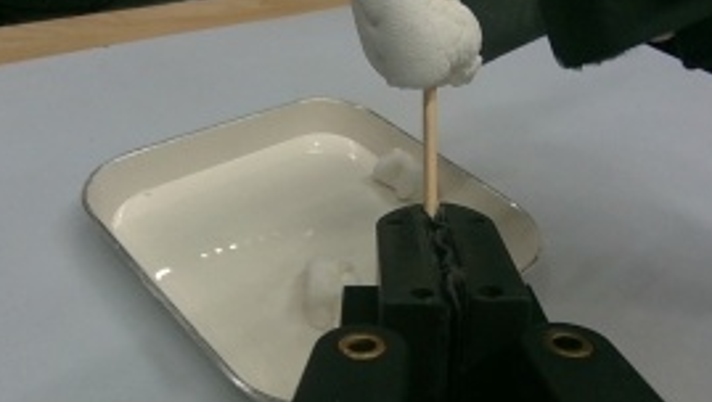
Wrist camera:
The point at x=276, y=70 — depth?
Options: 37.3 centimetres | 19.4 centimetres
37.3 centimetres
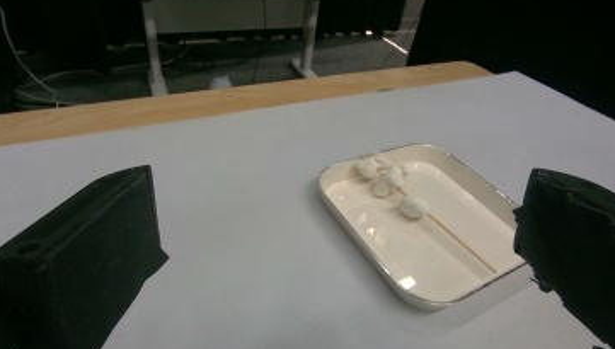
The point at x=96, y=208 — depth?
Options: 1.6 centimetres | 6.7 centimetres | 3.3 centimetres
6.7 centimetres
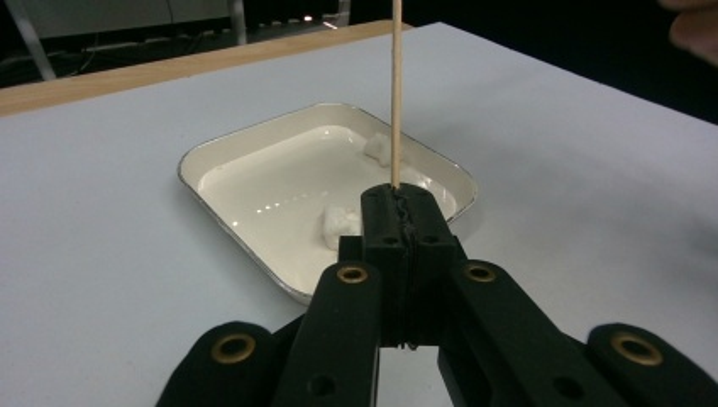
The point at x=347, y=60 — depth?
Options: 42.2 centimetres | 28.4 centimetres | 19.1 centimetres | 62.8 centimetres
42.2 centimetres
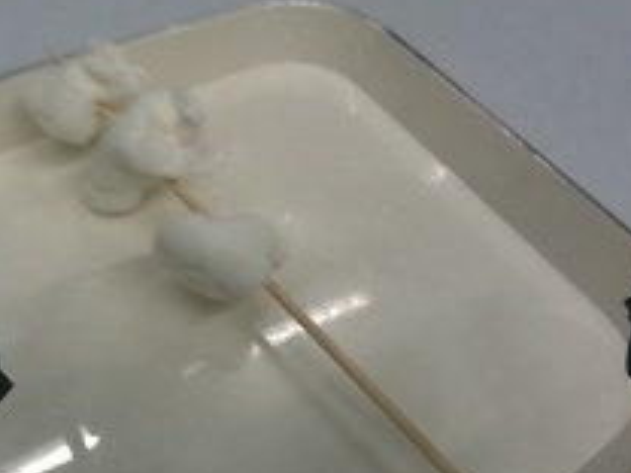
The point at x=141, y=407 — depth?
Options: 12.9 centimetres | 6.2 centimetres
12.9 centimetres
